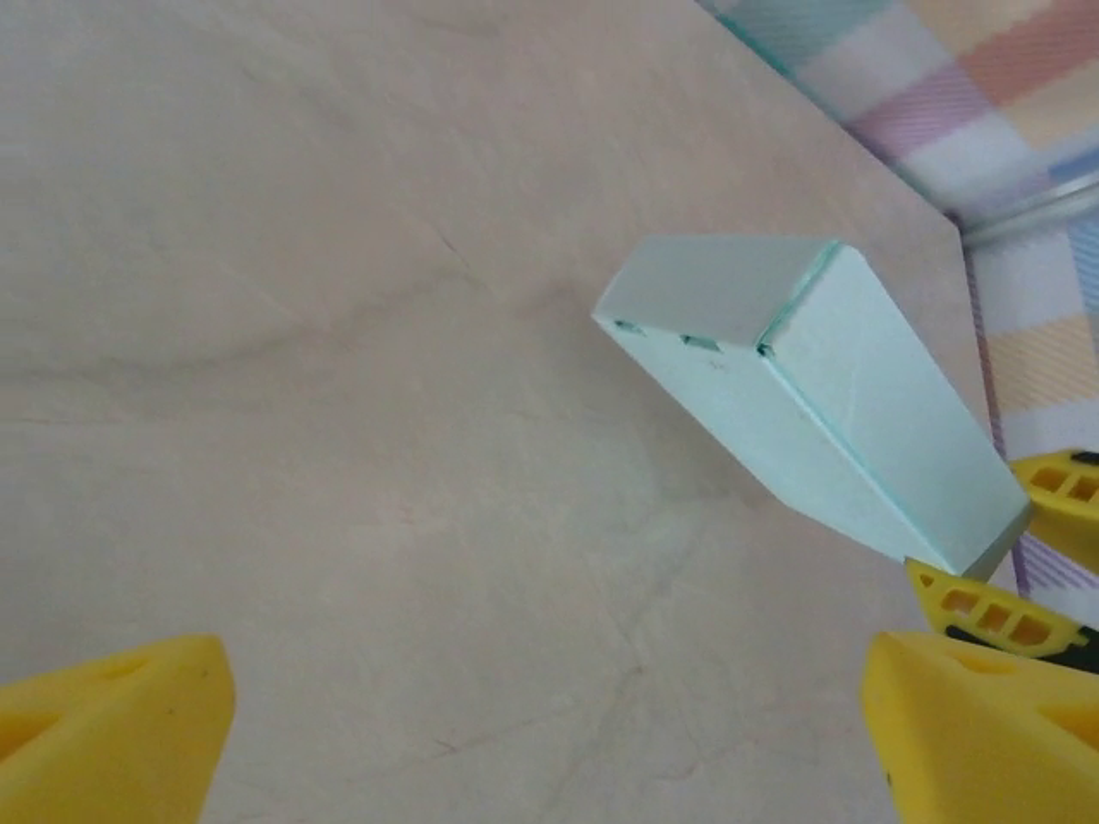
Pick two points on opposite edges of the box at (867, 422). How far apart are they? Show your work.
Actual size ≈ 16.8 cm
Opposite edges: (676, 237), (1004, 555)
Size in the image = √((1004 - 676)² + (555 - 237)²) = 457 px
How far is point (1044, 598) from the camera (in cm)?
63.3
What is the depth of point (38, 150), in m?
0.194
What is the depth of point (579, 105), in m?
0.353
